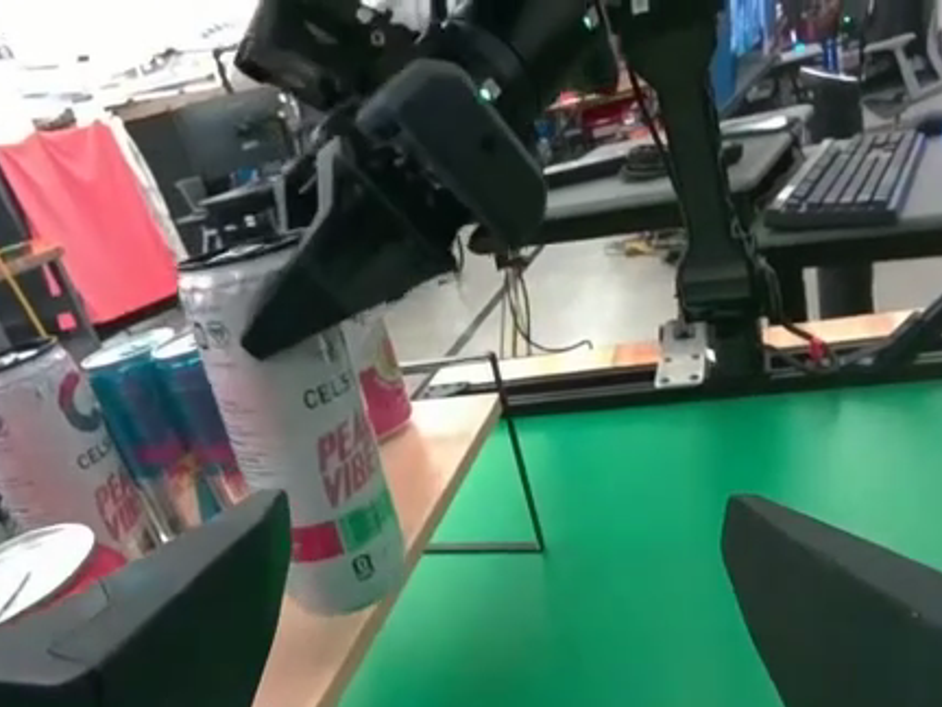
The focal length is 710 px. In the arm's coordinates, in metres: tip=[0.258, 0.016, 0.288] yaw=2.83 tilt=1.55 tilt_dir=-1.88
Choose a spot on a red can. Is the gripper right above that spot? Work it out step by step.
Red can: pixel (49, 564)
Going straight down, the gripper lands: below the image
Offset right in the image ≈ -0.138 m
Offset up in the image ≈ 0.079 m
Image right, in the arm's axes = (cos(yaw), sin(yaw)) = (cos(2.83), sin(2.83)) = (-0.952, 0.307)
Image up, in the arm's axes = (-sin(yaw), cos(yaw)) = (-0.307, -0.952)
Move = offset right × image right + offset up × image up = -0.138 × (-0.952, 0.307) + 0.079 × (-0.307, -0.952) = (0.107, -0.118) m
Goal = tip + move = (0.258, 0.016) + (0.107, -0.118) = (0.365, -0.102) m
Distance to move = √(0.107² + (-0.118)²) = 0.159 m
Lined up (within 0.02 m)? 0.159 ≥ 0.02, so no
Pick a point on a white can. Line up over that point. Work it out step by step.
White can: pixel (299, 433)
Going straight down, the gripper lands: below the image
Offset right in the image ≈ -0.078 m
Offset up in the image ≈ 0.159 m
Image right, in the arm's axes = (cos(yaw), sin(yaw)) = (cos(2.83), sin(2.83)) = (-0.952, 0.307)
Image up, in the arm's axes = (-sin(yaw), cos(yaw)) = (-0.307, -0.952)
Move = offset right × image right + offset up × image up = -0.078 × (-0.952, 0.307) + 0.159 × (-0.307, -0.952) = (0.025, -0.175) m
Goal = tip + move = (0.258, 0.016) + (0.025, -0.175) = (0.283, -0.159) m
Distance to move = √(0.025² + (-0.175)²) = 0.177 m
Lined up already (within 0.02 m)? 0.177 ≥ 0.02, so no
